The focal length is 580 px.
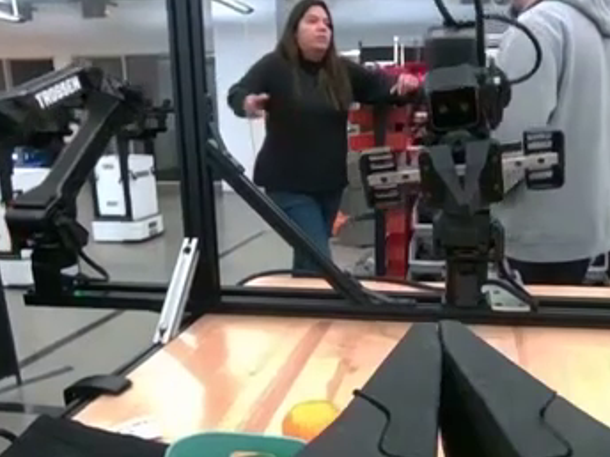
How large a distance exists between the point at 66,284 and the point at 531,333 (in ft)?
2.116

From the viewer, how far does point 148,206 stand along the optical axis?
423.9 cm

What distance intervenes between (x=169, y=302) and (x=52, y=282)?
220mm

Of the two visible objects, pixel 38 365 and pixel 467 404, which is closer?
pixel 467 404

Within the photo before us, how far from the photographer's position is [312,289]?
32.19 inches

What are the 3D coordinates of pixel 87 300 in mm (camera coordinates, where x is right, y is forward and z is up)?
(-306, 859, -103)

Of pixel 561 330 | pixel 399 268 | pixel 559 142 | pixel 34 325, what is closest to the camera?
pixel 559 142

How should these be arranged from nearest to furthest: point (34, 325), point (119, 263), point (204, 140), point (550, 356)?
point (550, 356) → point (204, 140) → point (34, 325) → point (119, 263)

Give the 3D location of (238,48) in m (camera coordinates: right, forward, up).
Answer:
(-0.545, 5.029, 1.522)

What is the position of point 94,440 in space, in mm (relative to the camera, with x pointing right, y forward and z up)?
(-162, 463, -165)

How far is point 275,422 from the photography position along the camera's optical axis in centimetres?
51.0

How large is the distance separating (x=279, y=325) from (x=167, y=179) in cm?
416.4

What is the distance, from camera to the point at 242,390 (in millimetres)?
577

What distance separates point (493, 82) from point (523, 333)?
0.328 m

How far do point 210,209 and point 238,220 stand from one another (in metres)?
3.421

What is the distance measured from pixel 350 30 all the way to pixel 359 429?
511.8 centimetres

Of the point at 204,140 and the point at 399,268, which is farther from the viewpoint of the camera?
the point at 399,268

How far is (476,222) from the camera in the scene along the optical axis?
27.44 inches

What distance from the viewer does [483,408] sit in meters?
0.069

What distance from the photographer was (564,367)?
57.6cm

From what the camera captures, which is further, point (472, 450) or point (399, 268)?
point (399, 268)

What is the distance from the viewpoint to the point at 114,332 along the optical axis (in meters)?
3.000

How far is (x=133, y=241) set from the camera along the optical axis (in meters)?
4.208
